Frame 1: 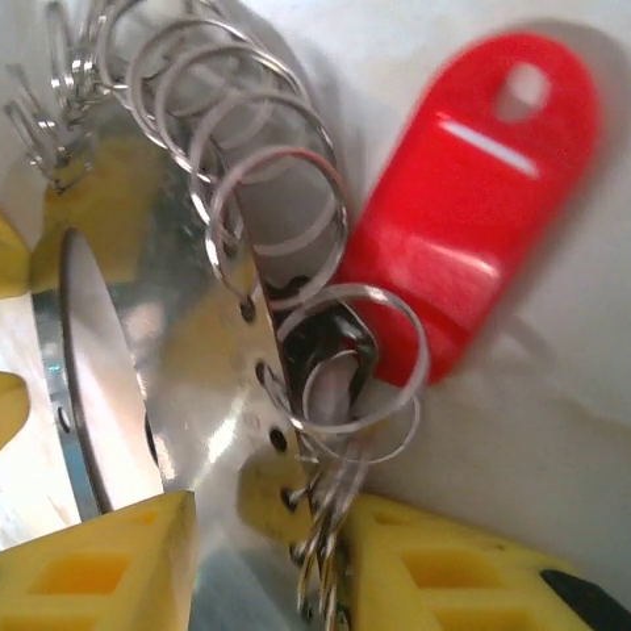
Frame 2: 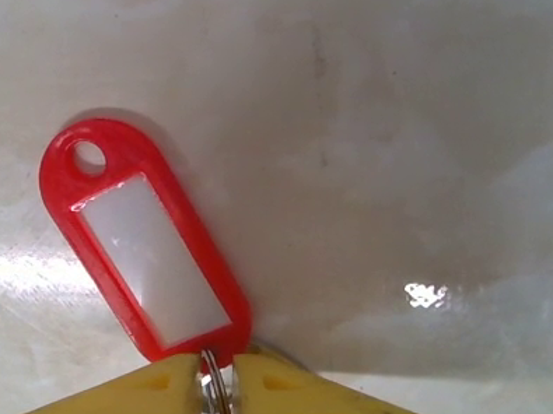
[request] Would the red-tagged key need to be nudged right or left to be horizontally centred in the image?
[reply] right
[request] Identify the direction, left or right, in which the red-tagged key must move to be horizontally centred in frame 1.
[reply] left
